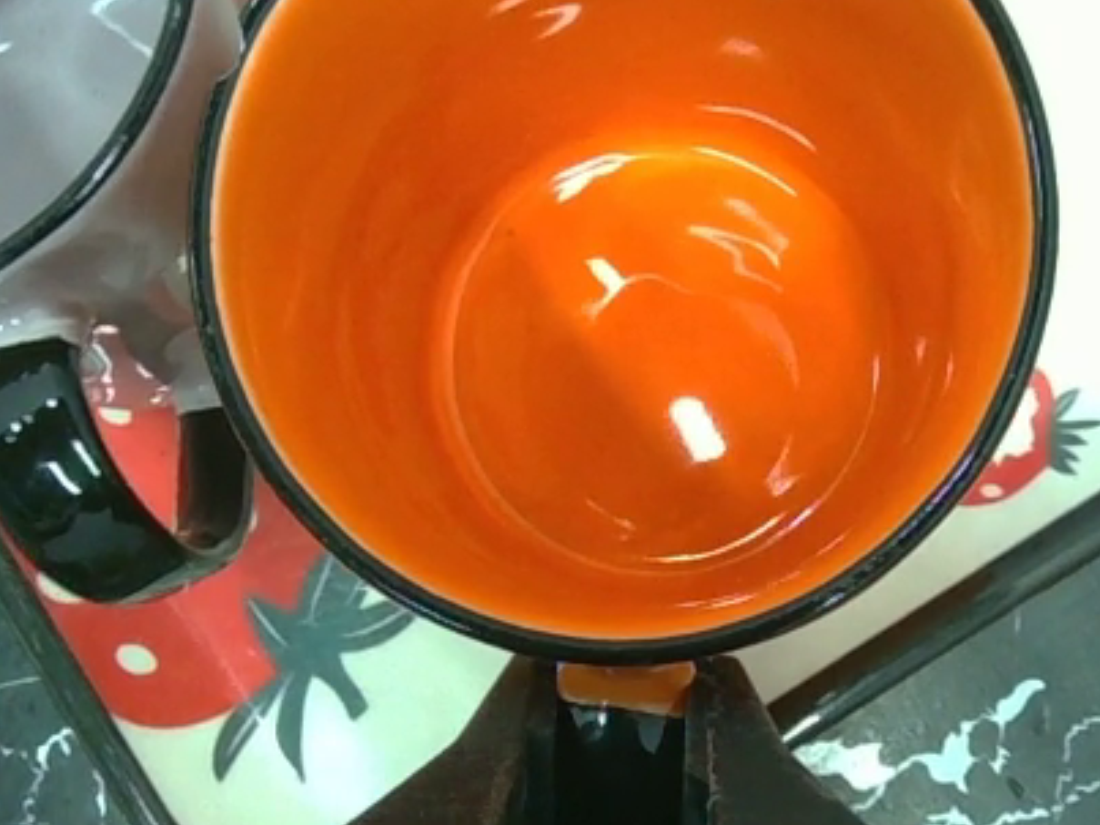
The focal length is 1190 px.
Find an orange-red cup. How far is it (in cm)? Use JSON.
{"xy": [620, 239], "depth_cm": 15.0}
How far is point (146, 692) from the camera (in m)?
0.21
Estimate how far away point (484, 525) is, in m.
0.14
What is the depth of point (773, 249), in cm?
14.9
